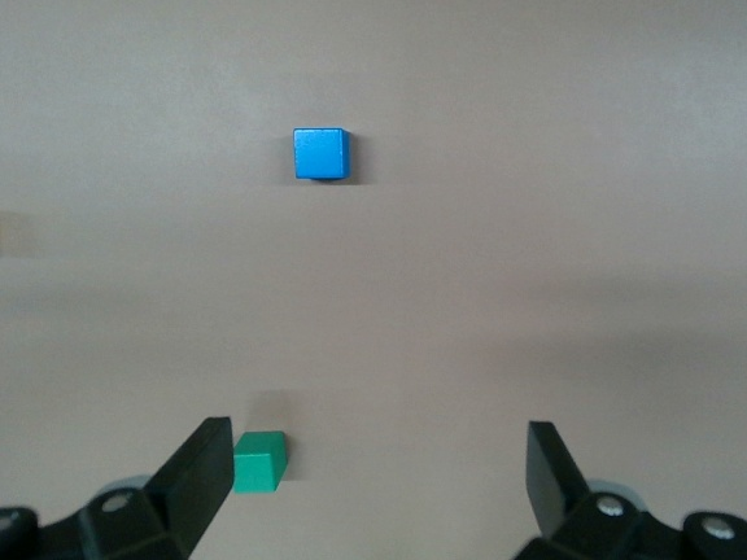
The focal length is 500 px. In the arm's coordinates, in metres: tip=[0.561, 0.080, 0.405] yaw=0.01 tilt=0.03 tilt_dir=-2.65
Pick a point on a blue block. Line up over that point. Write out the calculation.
Blue block: pixel (320, 148)
Spot straight below the gripper: (414, 256)
Offset right in the image: about -0.092 m
Offset up in the image: about 0.119 m
Image right, in the arm's axes = (cos(yaw), sin(yaw)) = (cos(0.01), sin(0.01)) = (1.000, 0.010)
Image up, in the arm's axes = (-sin(yaw), cos(yaw)) = (-0.010, 1.000)
Move = offset right * image right + offset up * image up = -0.092 * (1.000, 0.010) + 0.119 * (-0.010, 1.000) = (-0.093, 0.118) m
Target = tip + move = (0.561, 0.080) + (-0.093, 0.118) = (0.468, 0.198) m
Distance to move = sqrt((-0.093)^2 + 0.118^2) = 0.150 m
Lined up already (within 0.02 m)? 0.150 >= 0.02, so no
